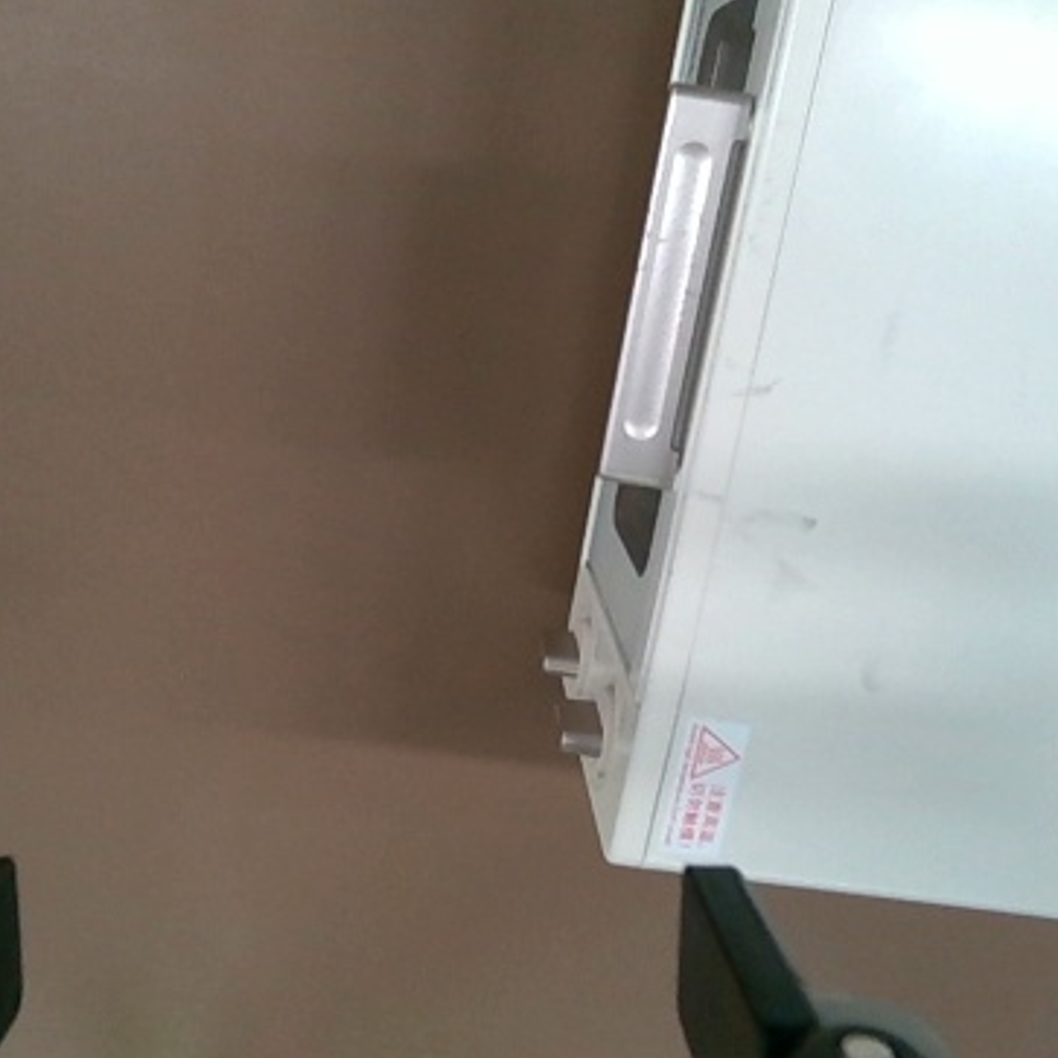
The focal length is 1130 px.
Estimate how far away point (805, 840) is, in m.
0.413
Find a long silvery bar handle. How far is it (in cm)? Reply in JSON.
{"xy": [703, 129], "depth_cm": 36.2}
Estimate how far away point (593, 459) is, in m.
0.587
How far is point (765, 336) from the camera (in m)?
0.364
